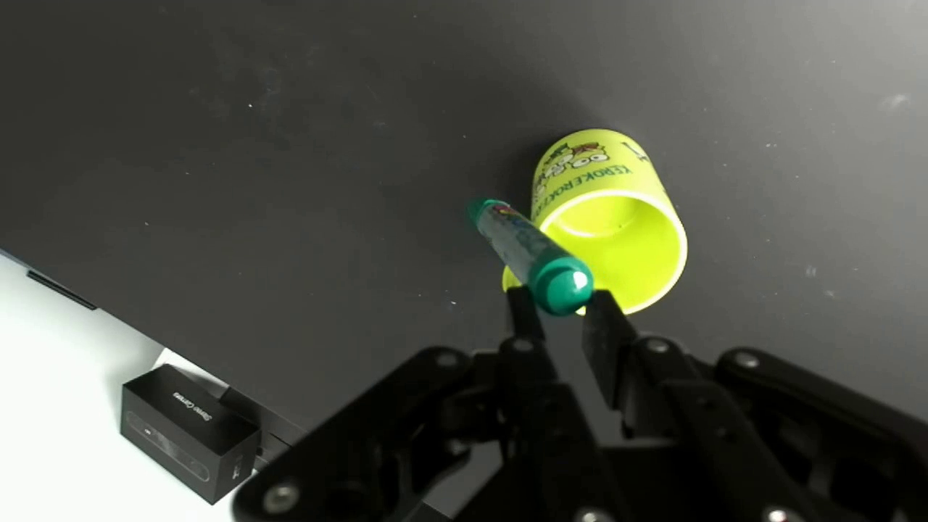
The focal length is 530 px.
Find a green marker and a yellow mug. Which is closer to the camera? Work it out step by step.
Green marker: at (546, 267), depth ≈ 16.4 cm
Yellow mug: at (604, 212), depth ≈ 36.5 cm
Comparison: 16.4 < 36.5
Closer to the camera: green marker
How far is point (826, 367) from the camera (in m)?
0.454
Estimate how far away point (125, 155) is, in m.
0.409
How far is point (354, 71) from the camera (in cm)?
35.4
